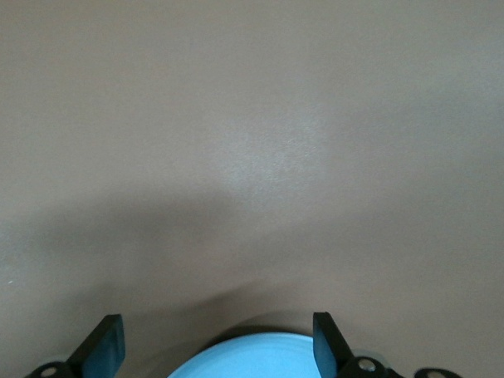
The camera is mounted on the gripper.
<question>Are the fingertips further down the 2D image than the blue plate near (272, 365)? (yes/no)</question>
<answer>No.</answer>
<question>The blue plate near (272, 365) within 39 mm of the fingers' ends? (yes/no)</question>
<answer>No.</answer>
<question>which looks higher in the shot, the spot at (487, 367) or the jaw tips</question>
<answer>The jaw tips.</answer>
